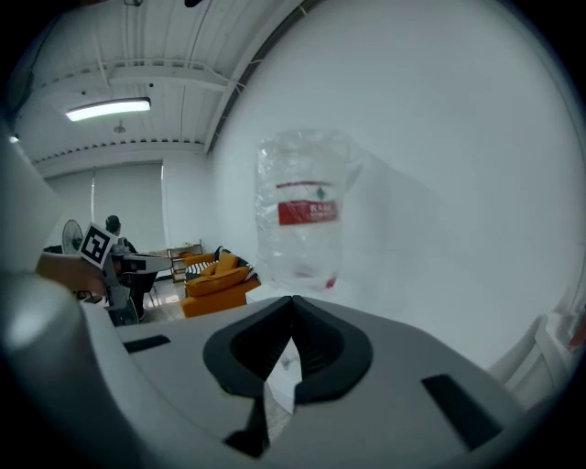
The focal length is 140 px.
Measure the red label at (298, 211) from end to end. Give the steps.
Physical span ≈ 15.2 cm
Opposite edges: (277, 213), (337, 209)
Span in the image = √((337 - 277)² + (213 - 209)²) = 60 px
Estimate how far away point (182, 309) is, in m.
0.749
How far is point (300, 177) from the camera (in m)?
0.311
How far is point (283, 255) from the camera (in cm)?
34.5
